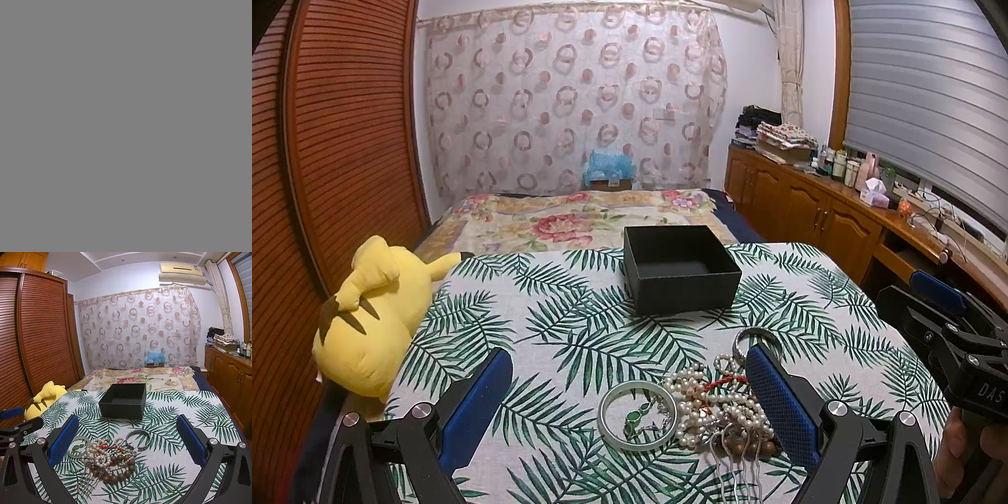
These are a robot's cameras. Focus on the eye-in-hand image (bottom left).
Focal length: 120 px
I need the actual distance from the bed at (143,376) to the silver cuff at (138,438), not the on-screen one.
a. 1141 mm b. 741 mm
Answer:
a. 1141 mm
Does the bed at (143,376) or the silver cuff at (138,438) sit farther from the camera?
a. the bed b. the silver cuff
Answer:
a. the bed
I want to know how far the point at (131,456) is from the point at (112,446).
a. 27 mm b. 54 mm
Answer:
b. 54 mm
I need to know which is nearer the camera, the point at (145,418) or the point at (131,456).
a. the point at (131,456) b. the point at (145,418)
Answer:
a. the point at (131,456)
Please report the distance between the lens and the point at (112,446).
a. 74 mm b. 40 mm c. 137 mm d. 252 mm
Answer:
d. 252 mm
